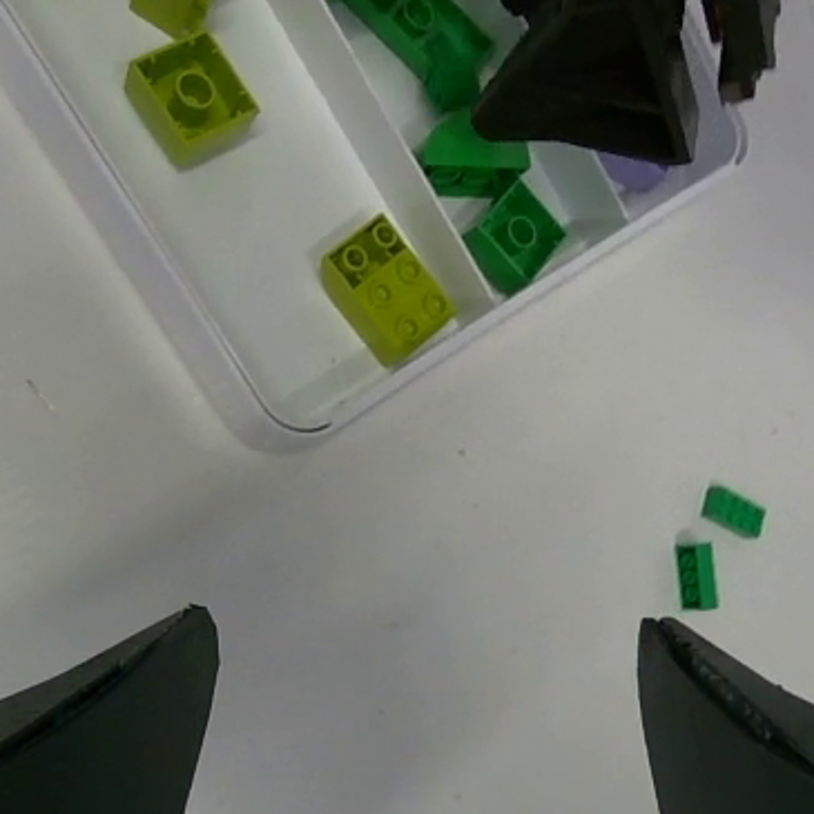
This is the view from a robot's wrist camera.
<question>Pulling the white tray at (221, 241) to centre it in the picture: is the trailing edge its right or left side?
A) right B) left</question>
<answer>B</answer>
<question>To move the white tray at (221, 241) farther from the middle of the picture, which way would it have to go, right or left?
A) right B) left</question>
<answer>B</answer>
